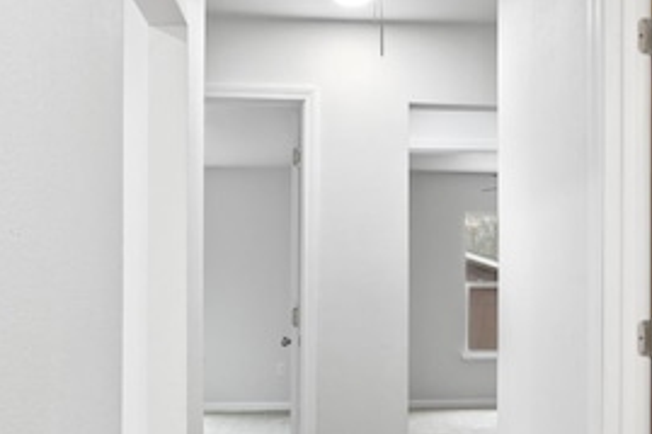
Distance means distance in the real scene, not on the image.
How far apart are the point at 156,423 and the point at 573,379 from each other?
1.41 m

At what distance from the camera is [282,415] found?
358 inches

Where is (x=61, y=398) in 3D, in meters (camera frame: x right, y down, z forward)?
(-0.44, 0.31, 1.51)

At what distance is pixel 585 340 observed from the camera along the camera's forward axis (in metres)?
2.30

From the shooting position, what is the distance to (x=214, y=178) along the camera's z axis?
9347mm

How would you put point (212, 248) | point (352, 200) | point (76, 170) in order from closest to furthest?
point (76, 170) < point (352, 200) < point (212, 248)

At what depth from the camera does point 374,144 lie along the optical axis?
14.1 feet

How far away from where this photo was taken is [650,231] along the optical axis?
7.27 feet

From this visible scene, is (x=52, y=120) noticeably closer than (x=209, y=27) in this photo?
Yes

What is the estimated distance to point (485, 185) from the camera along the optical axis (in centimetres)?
935

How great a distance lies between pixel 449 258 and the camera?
937 cm

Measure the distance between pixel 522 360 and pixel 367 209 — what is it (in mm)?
1413

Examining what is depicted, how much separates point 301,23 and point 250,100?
1.43 ft

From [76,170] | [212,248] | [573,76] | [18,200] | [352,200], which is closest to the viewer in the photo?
[18,200]

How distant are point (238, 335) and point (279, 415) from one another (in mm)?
969

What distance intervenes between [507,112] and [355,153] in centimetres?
104

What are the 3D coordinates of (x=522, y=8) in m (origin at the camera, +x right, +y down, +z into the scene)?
(0.71, -0.74, 3.26)

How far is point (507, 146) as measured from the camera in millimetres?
3385

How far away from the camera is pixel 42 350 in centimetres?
141

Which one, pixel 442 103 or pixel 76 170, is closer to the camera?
pixel 76 170

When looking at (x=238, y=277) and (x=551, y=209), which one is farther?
(x=238, y=277)

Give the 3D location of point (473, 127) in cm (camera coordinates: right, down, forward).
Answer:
(103, -61, 615)

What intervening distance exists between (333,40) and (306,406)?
1.74 meters
